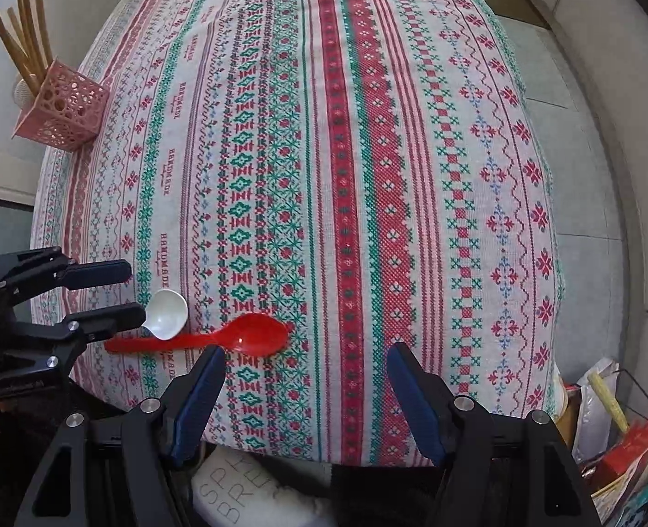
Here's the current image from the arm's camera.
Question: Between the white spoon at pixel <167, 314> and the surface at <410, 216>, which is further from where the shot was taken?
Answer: white spoon at pixel <167, 314>

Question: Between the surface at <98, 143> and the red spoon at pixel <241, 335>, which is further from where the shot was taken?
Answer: surface at <98, 143>

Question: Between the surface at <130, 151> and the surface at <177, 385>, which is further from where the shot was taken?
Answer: surface at <130, 151>

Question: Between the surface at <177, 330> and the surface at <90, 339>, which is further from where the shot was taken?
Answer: surface at <177, 330>

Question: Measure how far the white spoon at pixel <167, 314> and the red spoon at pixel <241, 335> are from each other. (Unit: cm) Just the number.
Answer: 6.6

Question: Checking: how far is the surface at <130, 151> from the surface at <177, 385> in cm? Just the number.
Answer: 23.5

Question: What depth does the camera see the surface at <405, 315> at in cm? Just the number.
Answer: 15.4

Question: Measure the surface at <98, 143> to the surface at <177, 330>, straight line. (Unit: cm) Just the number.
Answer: 24.2

